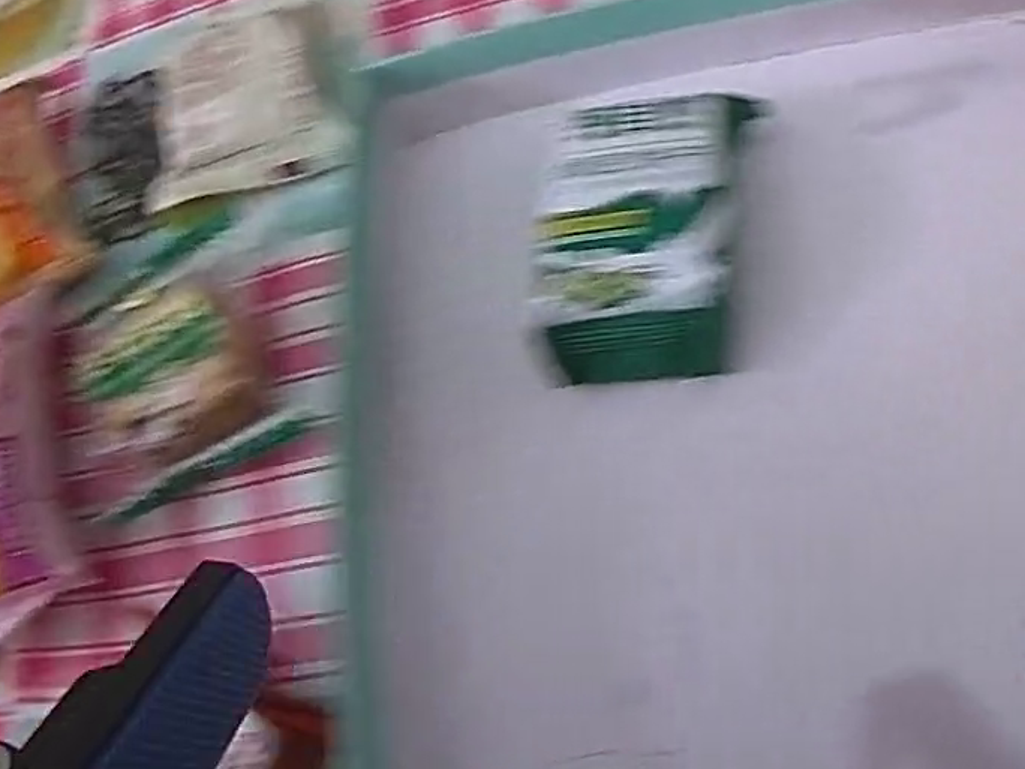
(1) is the green pack at pixel x=640, y=180 less than 7.7 cm across
A) Yes B) No
Solution: A
(2) Please say which way the tray at pixel x=699, y=708 must be moved horizontally for it to be centred in this photo.
A) left B) right
Solution: A
(3) quick one: in the image, would the green pack at pixel x=640, y=180 go down or up to get to the tray at pixel x=699, y=708?
A) up B) down
Solution: B
